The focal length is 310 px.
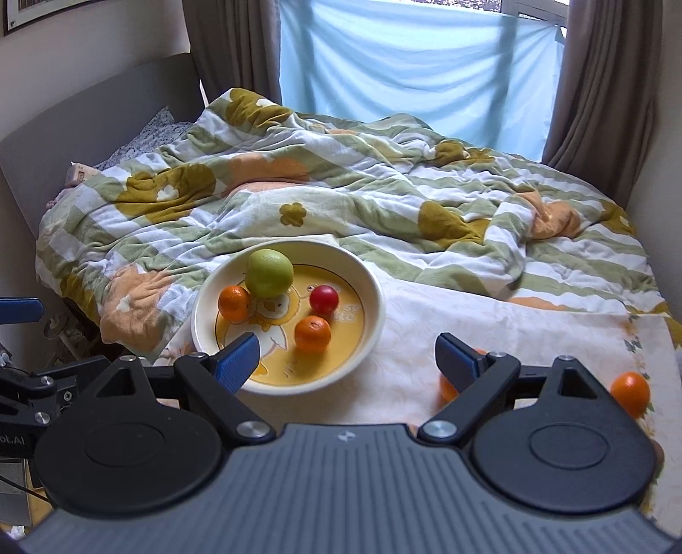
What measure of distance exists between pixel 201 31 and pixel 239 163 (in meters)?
0.937

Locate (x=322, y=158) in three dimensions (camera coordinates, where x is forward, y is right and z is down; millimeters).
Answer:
(858, -62, -289)

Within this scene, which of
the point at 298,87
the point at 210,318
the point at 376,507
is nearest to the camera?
the point at 376,507

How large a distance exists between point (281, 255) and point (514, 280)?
48.1 cm

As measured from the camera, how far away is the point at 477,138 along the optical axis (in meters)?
1.300

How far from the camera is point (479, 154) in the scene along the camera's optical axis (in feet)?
3.413

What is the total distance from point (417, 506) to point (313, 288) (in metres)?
0.323

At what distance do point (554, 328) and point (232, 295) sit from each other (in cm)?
36.6

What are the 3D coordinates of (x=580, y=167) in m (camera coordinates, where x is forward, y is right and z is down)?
(1.040, 1.014, -0.405)

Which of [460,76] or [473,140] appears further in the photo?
[473,140]

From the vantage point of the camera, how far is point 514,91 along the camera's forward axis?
1103mm

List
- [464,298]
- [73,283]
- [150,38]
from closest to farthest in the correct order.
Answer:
1. [464,298]
2. [73,283]
3. [150,38]

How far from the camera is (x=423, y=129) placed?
3.587 feet

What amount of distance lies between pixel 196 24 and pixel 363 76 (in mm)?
863

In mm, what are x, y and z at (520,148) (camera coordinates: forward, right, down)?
(1262, 827, -536)

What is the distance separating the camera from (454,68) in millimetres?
1129

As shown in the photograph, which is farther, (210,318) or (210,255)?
(210,255)

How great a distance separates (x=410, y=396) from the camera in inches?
10.52

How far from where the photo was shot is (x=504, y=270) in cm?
55.3

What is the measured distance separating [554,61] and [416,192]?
1022 mm

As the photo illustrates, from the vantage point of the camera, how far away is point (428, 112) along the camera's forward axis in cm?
130.3

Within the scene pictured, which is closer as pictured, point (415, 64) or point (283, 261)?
point (283, 261)

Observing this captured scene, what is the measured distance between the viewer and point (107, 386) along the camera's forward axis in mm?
65
